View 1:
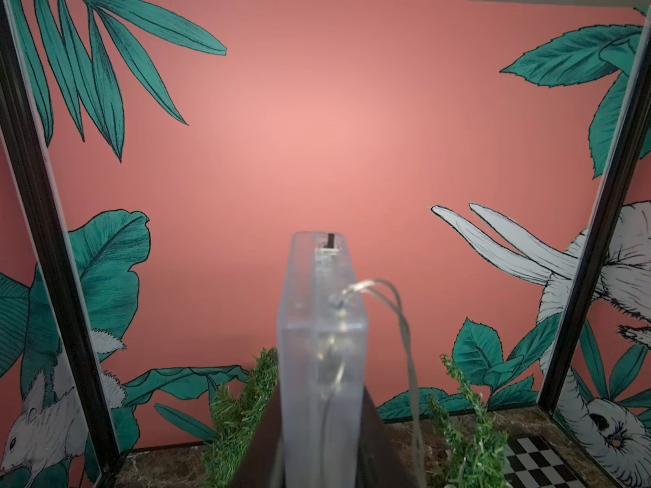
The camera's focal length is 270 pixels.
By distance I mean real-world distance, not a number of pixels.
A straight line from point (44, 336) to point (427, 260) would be 0.800 meters long.
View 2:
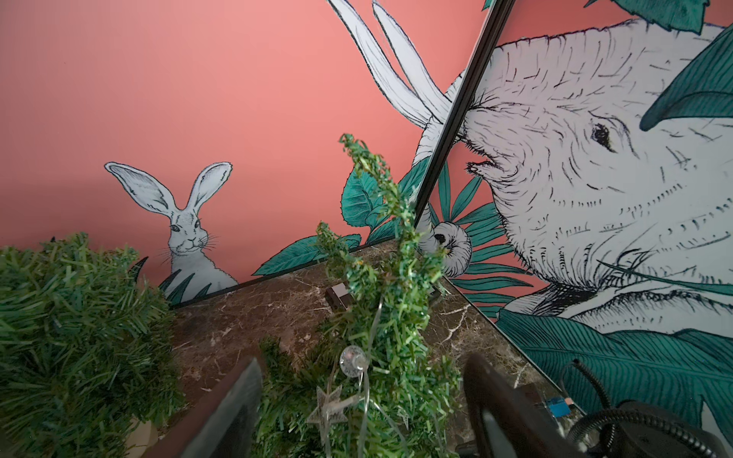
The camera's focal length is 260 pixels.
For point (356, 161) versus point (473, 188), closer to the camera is point (356, 161).
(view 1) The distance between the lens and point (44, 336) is 0.497 meters.
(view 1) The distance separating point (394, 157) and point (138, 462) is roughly 0.875 meters.
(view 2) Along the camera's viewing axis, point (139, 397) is 0.252 meters out.
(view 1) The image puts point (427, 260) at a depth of 0.677 meters.
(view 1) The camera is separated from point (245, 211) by 0.565 meters.
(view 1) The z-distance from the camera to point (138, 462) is 0.636 meters.
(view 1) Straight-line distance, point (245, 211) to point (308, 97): 0.247 meters.
